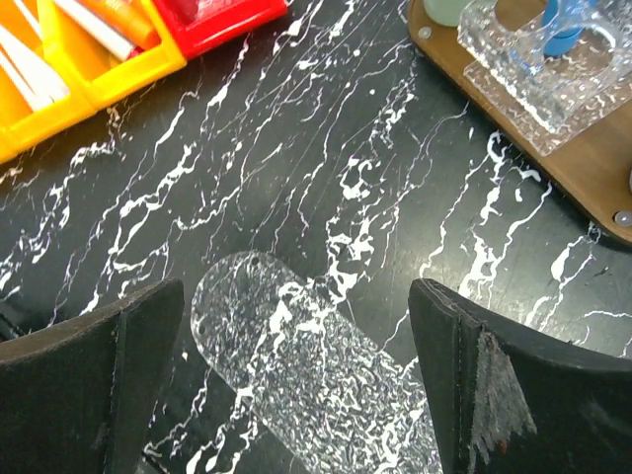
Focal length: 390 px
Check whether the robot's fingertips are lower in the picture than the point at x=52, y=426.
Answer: no
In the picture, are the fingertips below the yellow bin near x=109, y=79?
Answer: yes
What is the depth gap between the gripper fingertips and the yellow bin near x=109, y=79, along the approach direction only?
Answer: 32.2 centimetres
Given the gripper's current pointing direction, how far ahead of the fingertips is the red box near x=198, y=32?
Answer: 33.6 centimetres
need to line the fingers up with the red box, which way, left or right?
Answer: left
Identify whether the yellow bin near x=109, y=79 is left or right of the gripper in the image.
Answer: left
